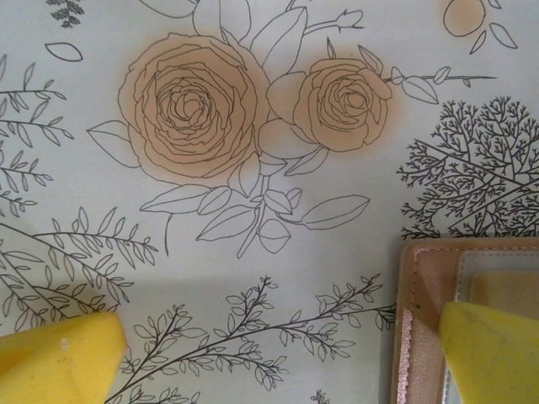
lateral delta fingertips to the wallet Right by 4.5 centimetres.
Approach-axis distance from fingertips to the wallet, please. Approx. 0.9 centimetres.
